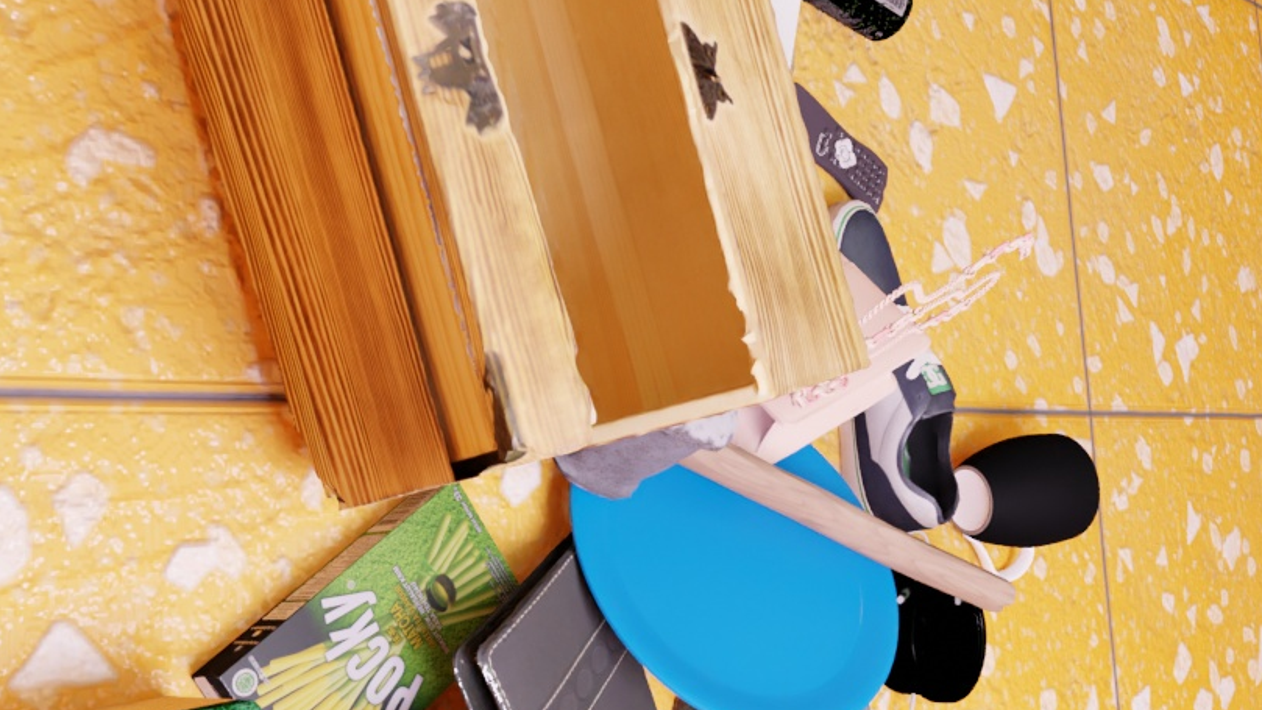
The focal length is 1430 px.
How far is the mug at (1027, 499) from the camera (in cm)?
108.3
